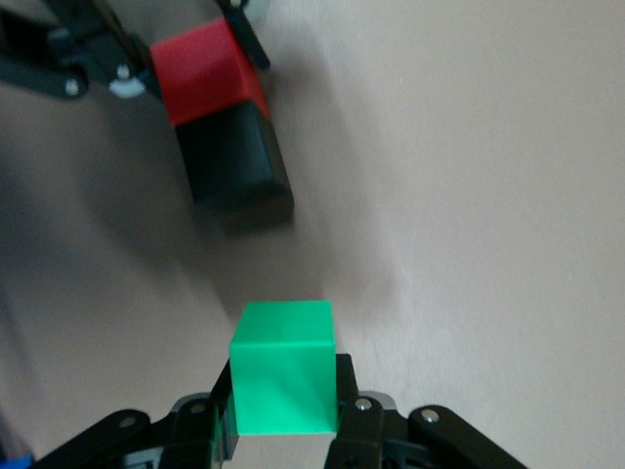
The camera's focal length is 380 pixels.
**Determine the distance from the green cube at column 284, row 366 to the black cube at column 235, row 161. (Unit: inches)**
3.2 in

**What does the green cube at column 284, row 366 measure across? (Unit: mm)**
35 mm

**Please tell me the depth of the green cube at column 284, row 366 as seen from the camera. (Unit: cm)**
12.3 cm

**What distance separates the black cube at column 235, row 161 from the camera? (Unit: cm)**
15.4 cm

